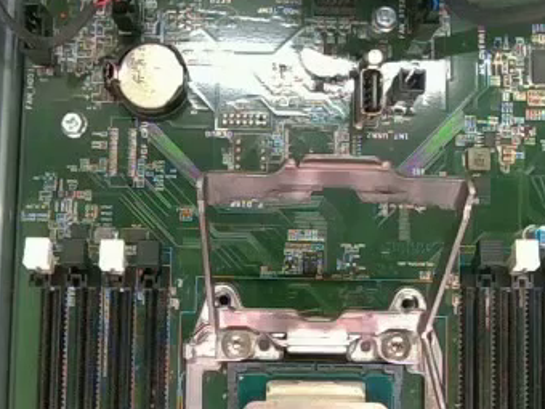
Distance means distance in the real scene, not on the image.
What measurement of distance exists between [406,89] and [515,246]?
56 millimetres

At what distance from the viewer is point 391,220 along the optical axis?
0.194 metres

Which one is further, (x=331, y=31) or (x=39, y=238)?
(x=331, y=31)

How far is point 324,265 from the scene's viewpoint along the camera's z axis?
19.2 cm

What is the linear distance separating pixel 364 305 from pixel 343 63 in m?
0.075

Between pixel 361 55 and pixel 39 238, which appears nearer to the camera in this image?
pixel 39 238

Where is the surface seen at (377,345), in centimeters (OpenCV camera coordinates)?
(3.1, 4.1, 18.4)

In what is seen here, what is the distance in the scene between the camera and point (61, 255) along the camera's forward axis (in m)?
0.175

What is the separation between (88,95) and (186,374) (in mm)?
90

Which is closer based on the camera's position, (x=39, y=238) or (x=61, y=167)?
(x=39, y=238)

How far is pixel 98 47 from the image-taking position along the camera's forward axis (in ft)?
0.656

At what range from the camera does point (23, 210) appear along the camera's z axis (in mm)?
194

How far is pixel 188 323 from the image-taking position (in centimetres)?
18.9

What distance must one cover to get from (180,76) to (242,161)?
0.103 feet

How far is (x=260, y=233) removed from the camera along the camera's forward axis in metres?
0.193

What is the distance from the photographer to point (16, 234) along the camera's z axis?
0.193 m

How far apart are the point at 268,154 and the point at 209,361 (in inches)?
2.56

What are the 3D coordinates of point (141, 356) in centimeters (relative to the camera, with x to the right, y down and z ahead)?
(-3.9, 4.5, 18.7)

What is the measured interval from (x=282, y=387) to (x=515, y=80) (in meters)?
0.119

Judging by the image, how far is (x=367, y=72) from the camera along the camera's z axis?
18.8 centimetres

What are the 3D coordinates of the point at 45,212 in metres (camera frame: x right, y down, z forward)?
(-0.069, 0.003, 0.194)
